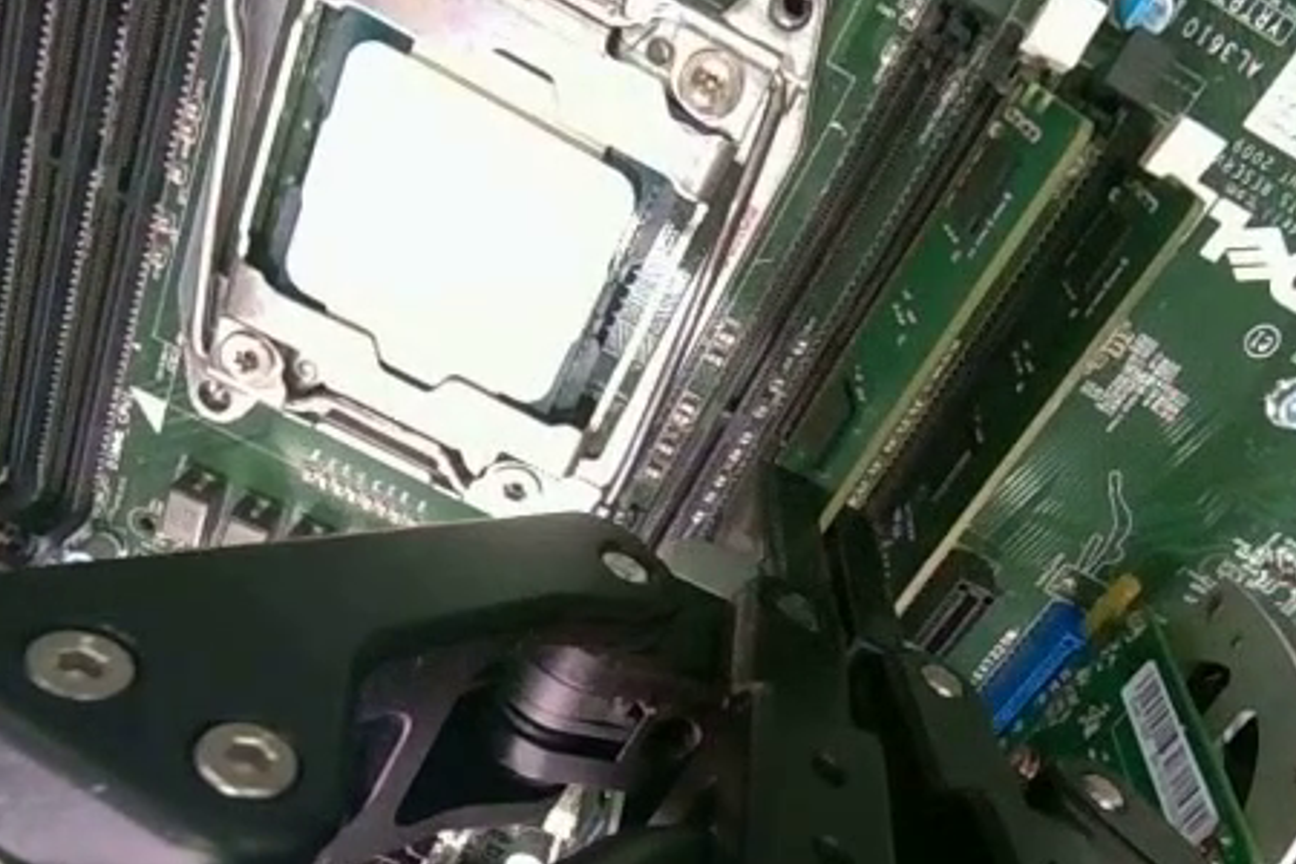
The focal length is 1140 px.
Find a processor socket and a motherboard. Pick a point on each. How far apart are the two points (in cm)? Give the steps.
Processor socket: at (502, 174), depth ≈ 15.7 cm
Motherboard: at (790, 188), depth ≈ 15.9 cm
Offset across the image ≈ 4.0 cm
Depth offset = 15.9 − 15.7 = 0.2 cm
Straight-line distance = √(offset across the image² + depth offset²) = √(4.0² + 0.2²) = 4.0 cm
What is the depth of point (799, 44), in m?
0.150
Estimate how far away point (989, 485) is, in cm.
15.3
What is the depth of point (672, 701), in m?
0.114
